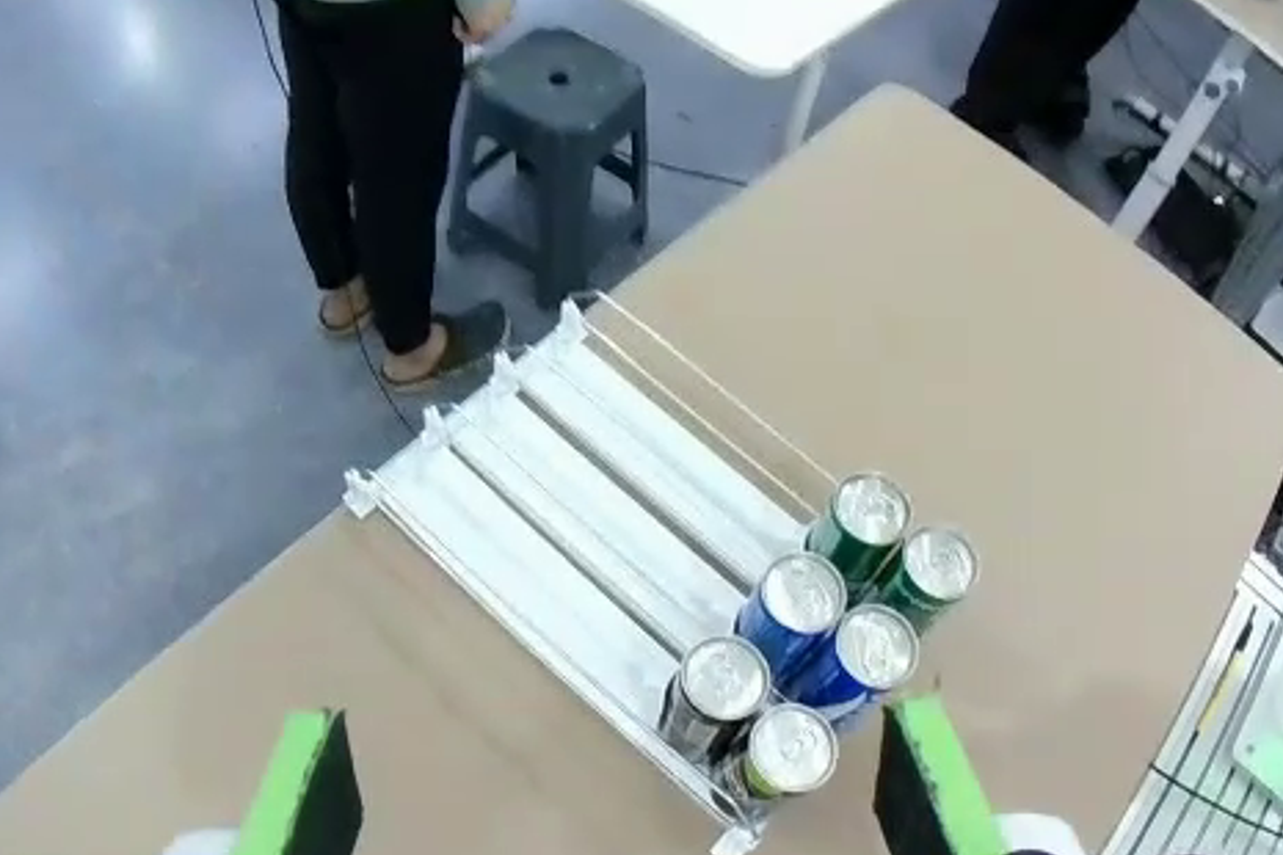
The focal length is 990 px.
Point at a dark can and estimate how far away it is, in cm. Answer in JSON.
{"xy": [715, 693], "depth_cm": 55.0}
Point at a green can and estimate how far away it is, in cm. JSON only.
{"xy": [864, 522], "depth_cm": 59.9}
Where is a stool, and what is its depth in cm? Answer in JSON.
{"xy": [555, 100], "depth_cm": 166.3}
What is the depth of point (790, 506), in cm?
75.9
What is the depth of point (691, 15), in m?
1.088
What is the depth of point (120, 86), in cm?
218.7
